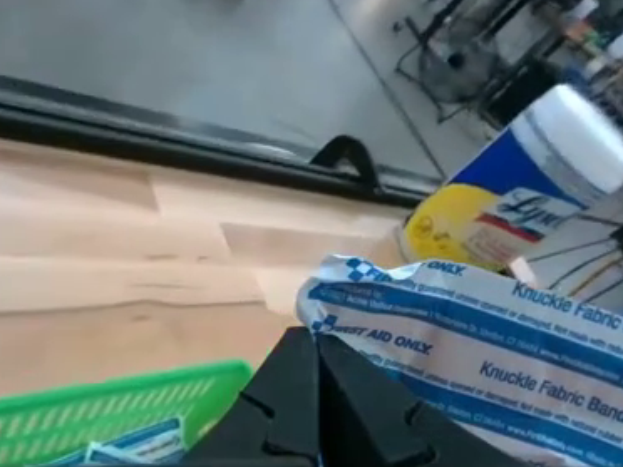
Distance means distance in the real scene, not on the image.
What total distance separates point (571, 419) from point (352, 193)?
0.478 m

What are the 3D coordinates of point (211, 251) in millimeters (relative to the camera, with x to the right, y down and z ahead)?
(-77, 14, 410)

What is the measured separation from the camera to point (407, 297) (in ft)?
0.374

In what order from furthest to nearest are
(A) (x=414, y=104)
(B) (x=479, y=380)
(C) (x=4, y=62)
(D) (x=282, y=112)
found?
1. (A) (x=414, y=104)
2. (D) (x=282, y=112)
3. (C) (x=4, y=62)
4. (B) (x=479, y=380)

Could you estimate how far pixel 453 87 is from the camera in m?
3.935

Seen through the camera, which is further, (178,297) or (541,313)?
(178,297)

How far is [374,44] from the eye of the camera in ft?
12.812

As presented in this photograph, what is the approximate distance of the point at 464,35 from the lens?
4.265 meters

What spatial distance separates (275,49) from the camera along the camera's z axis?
2.953 m

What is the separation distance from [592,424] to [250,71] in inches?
104.85

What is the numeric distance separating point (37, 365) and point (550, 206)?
0.438 m

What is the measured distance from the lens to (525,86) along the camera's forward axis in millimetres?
4005

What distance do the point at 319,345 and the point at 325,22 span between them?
3817 mm

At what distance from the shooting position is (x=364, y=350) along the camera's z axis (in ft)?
0.375

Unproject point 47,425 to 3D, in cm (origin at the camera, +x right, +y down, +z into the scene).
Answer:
(-11.4, 8.3, 22.2)

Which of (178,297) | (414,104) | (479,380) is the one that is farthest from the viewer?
(414,104)

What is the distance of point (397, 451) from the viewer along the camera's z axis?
6.2cm

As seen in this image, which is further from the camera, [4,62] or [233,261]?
[4,62]

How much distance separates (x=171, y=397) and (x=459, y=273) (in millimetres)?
197

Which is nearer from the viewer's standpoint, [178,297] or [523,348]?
[523,348]

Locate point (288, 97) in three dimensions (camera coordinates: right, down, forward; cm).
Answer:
(-11.7, -66.3, 269.6)

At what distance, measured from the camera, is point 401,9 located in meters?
4.563
